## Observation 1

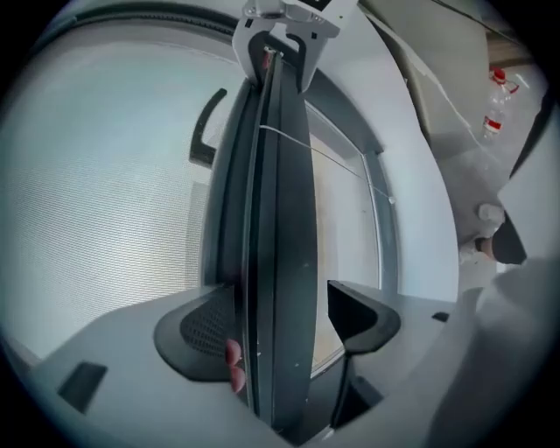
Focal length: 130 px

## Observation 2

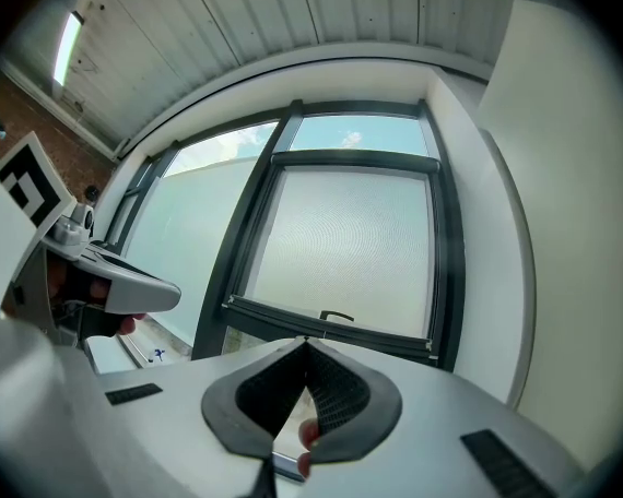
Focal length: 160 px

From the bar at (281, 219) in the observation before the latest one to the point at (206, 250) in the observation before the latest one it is 0.08 meters.
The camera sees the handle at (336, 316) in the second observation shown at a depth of 0.57 meters.
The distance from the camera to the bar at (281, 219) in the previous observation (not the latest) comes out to 0.13 meters.
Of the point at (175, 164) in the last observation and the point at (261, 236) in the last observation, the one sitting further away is the point at (175, 164) in the last observation.
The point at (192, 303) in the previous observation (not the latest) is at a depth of 0.07 meters.
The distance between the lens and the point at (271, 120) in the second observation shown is 1.17 meters.
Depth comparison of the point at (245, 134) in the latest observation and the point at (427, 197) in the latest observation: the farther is the point at (245, 134) in the latest observation.
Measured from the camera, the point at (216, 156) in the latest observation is 1.18 meters away.
